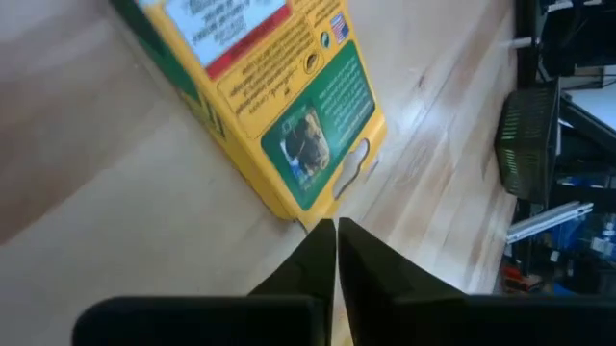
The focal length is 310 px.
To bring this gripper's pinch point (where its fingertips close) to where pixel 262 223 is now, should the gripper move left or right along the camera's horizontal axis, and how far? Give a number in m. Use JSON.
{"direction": "left", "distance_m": 0.026}

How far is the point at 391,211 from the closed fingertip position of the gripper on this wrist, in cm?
7.4

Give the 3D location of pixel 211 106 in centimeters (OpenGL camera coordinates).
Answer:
(-2.4, 1.7, -7.5)

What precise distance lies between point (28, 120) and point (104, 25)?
24 mm

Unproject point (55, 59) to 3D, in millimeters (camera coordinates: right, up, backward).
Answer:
(-50, 23, -61)

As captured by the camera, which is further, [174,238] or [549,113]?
[549,113]

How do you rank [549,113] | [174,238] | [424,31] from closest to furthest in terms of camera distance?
[174,238], [424,31], [549,113]

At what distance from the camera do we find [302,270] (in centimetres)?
6.8

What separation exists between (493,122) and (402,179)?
22.6 centimetres

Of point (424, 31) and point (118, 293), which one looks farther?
point (424, 31)

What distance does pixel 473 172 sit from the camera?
29.9 cm

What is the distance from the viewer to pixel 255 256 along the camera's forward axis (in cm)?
10.4

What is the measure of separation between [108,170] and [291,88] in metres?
0.051

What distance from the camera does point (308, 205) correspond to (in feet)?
0.331

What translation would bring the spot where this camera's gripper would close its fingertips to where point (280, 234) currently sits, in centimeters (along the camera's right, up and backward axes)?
(-2.1, -0.1, -0.1)

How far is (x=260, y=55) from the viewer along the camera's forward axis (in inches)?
3.15

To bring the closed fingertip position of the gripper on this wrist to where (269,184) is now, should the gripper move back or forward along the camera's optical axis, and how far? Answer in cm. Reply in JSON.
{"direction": "back", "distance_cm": 1.9}

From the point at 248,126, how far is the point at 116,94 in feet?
0.100

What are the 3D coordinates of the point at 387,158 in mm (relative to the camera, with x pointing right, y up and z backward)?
(41, 10, -165)

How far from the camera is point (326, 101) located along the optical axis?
0.102 m

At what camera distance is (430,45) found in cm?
19.6

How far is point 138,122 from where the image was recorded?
0.074m

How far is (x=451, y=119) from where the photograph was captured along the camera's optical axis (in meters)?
0.242

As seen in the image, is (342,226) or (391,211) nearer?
(342,226)

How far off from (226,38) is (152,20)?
16mm

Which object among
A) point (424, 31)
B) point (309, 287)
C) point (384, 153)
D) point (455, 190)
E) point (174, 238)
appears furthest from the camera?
point (455, 190)

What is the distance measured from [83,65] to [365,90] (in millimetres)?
89
